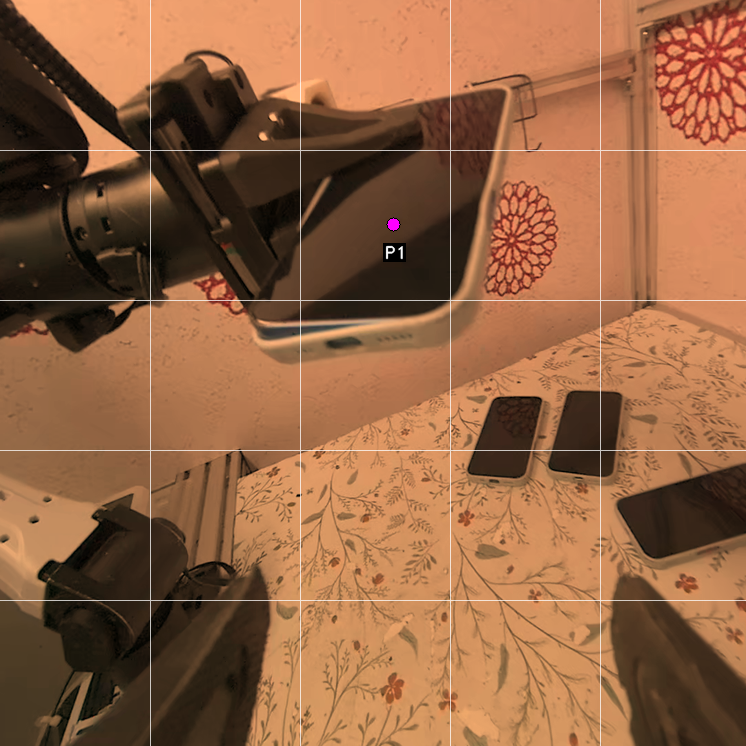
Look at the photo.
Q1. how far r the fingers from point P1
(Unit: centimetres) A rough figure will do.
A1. 11 centimetres

